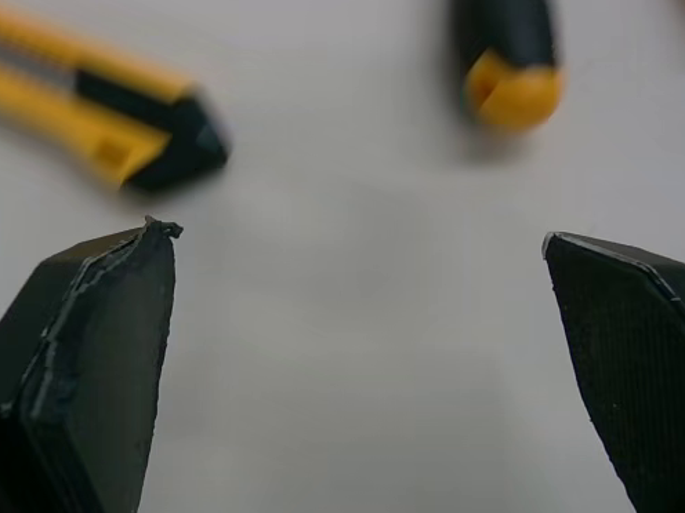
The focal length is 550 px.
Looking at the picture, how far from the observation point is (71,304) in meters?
0.06

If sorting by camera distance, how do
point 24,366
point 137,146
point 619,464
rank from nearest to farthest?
point 24,366, point 619,464, point 137,146

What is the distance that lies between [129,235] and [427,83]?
116 millimetres

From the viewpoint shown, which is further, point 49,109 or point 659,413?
point 49,109

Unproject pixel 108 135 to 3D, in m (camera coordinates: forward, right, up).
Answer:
(0.166, -0.073, 0.037)

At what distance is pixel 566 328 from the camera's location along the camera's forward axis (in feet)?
0.30

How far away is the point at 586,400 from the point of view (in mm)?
87

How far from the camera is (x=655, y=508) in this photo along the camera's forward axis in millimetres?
69

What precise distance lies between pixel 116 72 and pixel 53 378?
0.14 meters

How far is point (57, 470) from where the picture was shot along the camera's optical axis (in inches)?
2.16

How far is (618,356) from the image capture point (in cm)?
7.6

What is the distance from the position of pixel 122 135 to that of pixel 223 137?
32 mm

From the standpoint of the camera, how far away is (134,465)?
71mm

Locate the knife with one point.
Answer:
[64, 101]

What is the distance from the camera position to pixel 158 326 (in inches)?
3.43

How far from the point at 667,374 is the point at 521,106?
10.2 cm

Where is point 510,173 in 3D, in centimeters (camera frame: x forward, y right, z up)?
(15.1, 4.6, 2.3)

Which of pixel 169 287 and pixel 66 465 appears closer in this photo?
pixel 66 465
